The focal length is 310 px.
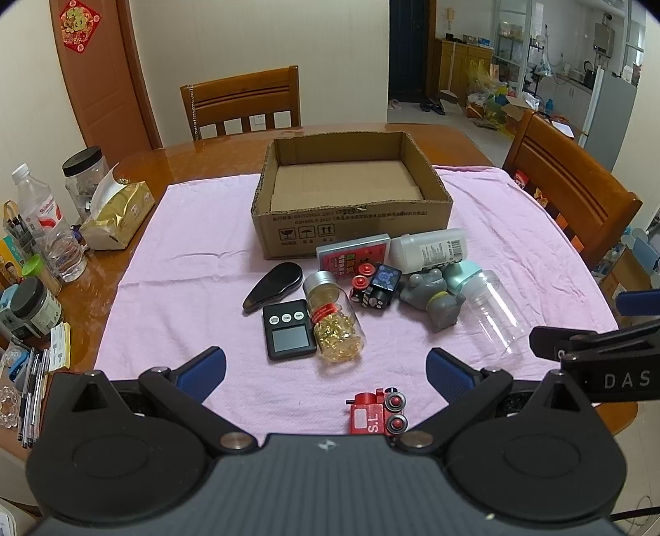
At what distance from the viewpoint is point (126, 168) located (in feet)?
2.19

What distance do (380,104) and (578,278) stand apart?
210.2 cm

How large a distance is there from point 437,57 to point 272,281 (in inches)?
153.60

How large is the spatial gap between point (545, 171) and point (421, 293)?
0.52 m

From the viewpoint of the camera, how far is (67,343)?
0.31 meters

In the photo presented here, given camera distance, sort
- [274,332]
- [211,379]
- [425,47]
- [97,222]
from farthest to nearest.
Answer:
[425,47] > [97,222] > [274,332] > [211,379]

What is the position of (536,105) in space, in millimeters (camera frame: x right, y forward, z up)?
(2461, 2553, 2014)

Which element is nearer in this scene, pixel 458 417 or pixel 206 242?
pixel 458 417

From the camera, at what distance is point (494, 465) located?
0.150ft

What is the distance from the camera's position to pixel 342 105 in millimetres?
2015

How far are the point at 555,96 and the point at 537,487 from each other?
520.3 centimetres

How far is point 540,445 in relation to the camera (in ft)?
0.15

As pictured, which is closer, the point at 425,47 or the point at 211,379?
the point at 211,379

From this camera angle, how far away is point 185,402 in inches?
2.87

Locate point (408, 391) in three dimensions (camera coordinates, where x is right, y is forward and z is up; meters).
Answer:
(0.081, 0.281, -0.113)

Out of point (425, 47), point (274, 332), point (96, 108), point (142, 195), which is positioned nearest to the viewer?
point (274, 332)

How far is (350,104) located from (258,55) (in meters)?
0.77

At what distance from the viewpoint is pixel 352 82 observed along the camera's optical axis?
1874 millimetres

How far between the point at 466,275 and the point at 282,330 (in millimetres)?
228

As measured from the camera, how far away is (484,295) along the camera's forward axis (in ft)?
1.06

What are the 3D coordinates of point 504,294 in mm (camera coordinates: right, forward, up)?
(216, 331, -21)

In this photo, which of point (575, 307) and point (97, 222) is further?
point (97, 222)

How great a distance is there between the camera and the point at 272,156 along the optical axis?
50.2 cm
